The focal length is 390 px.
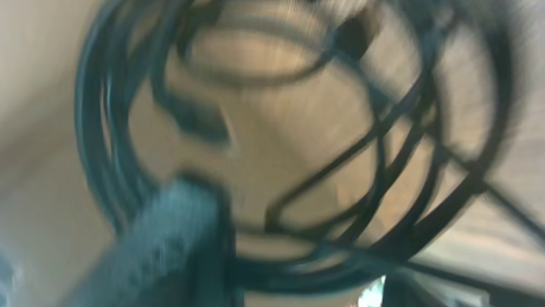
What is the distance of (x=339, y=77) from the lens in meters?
0.375

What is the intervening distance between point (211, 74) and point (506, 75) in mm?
714

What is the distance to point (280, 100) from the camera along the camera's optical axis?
2.048ft

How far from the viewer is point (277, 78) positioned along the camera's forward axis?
1.799 feet

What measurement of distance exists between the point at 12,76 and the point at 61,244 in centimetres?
34.0

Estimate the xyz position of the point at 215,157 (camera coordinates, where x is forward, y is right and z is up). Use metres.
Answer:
(0.830, -0.121, -0.007)

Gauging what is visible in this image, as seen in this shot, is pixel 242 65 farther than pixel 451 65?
Yes

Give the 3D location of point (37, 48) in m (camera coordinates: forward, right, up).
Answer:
(0.710, -0.427, 0.192)

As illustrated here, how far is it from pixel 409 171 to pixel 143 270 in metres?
0.344

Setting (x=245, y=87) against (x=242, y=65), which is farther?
(x=245, y=87)

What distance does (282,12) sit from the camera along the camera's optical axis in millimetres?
373

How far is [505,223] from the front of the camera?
1.008 ft

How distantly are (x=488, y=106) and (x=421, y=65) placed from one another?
51 millimetres

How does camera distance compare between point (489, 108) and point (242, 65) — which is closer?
point (489, 108)

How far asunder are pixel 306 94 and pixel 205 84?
0.405 metres

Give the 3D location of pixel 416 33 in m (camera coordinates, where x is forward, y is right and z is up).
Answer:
(0.232, 0.089, 0.074)

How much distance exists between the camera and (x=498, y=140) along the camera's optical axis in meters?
0.240

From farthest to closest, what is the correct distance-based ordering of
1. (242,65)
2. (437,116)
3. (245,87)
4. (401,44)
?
(245,87), (242,65), (437,116), (401,44)

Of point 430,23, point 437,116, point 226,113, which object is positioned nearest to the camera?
point 430,23

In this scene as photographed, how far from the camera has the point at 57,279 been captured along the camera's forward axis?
2.601 feet

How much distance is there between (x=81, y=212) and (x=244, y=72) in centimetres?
44.9

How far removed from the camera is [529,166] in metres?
0.233

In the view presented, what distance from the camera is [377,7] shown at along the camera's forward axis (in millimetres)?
246
